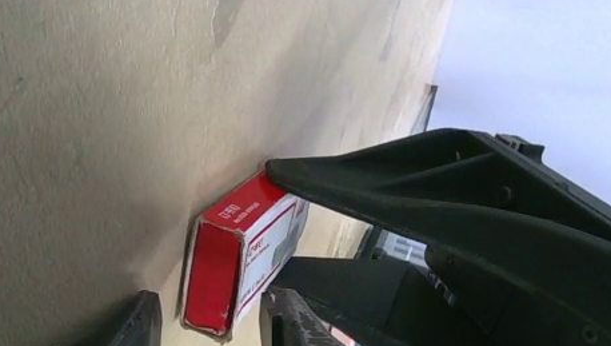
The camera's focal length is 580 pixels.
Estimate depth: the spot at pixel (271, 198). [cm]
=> Its depth is about 19 centimeters.
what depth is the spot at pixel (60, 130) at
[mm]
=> Depth: 97 millimeters.
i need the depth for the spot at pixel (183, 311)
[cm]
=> Around 17 centimeters.
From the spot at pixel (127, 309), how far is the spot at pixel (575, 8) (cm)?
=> It's about 67 centimeters.
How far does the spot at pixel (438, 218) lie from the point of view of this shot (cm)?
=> Around 18 centimeters.
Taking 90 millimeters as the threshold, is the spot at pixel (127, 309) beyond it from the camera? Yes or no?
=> yes
